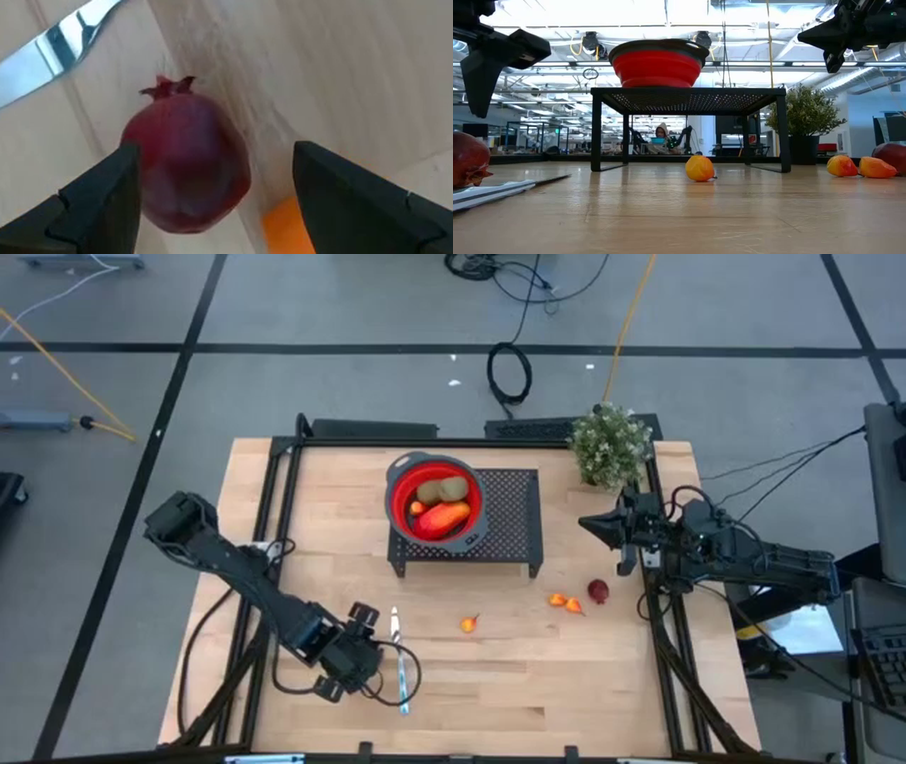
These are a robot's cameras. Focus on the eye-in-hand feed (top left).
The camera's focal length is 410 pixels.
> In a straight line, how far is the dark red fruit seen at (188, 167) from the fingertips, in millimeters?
19 millimeters
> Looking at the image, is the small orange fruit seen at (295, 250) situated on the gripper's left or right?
Right
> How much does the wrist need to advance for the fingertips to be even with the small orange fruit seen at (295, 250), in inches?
0.9 inches
